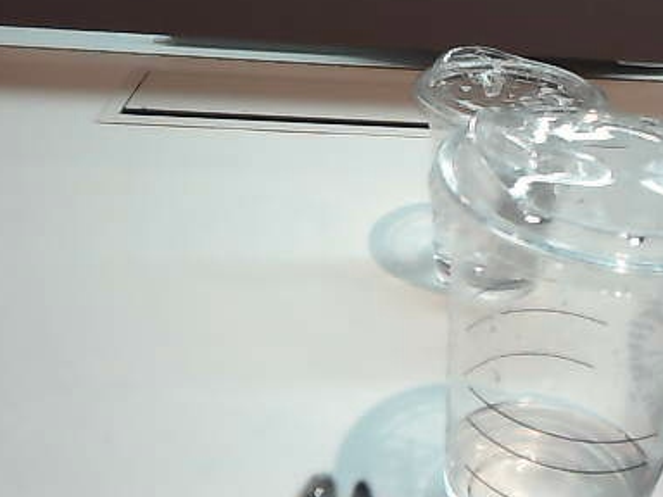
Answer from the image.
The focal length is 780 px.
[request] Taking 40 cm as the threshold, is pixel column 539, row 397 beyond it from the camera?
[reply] no
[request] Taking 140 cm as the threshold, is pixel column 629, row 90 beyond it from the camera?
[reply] no
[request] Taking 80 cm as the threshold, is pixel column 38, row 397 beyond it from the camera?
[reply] no
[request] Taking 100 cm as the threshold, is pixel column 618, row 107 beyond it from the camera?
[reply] no
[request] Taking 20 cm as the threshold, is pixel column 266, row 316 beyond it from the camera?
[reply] yes
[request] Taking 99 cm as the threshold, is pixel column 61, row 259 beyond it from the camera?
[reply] no
